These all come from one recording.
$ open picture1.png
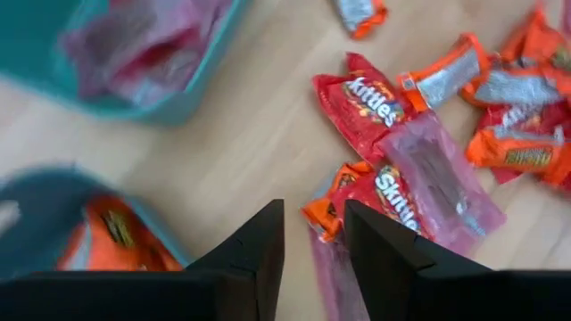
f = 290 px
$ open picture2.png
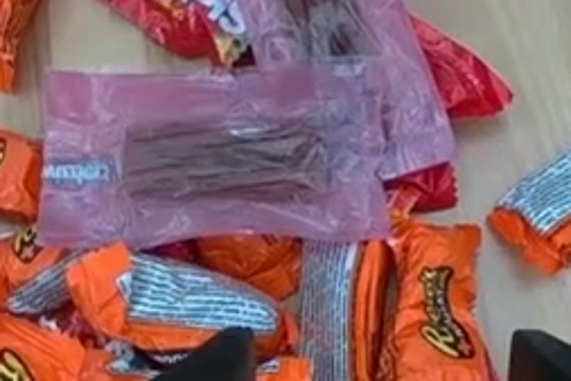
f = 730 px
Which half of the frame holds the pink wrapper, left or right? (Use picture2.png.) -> left
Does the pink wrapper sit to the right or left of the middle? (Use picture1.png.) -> right
